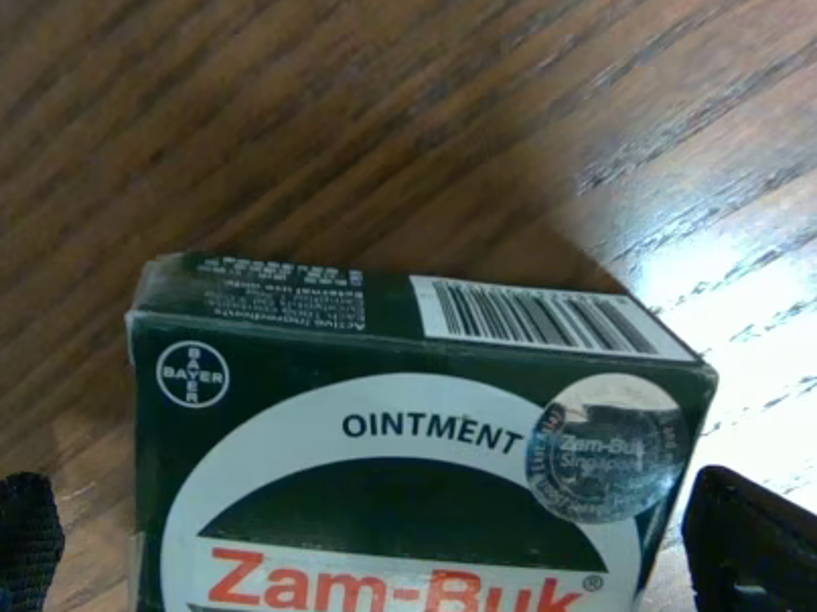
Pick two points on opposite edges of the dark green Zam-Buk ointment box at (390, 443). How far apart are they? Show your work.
Physical size ≈ 6.1 cm
Opposite edges: (136, 443), (692, 443)
Size in the image = 692 - 136 = 556 px
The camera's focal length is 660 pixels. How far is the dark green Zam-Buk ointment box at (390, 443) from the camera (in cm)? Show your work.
Distance from the camera = focal length * physical size / size in the image = 660 * 6.1 / 556 = 7.2 cm
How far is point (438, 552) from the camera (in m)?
0.075
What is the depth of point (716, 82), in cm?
8.3
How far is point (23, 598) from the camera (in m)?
0.087
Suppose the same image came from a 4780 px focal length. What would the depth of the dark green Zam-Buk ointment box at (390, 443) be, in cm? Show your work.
Distance from the camera = focal length * physical size / size in the image = 4780 * 6.1 / 556 = 52.4 cm
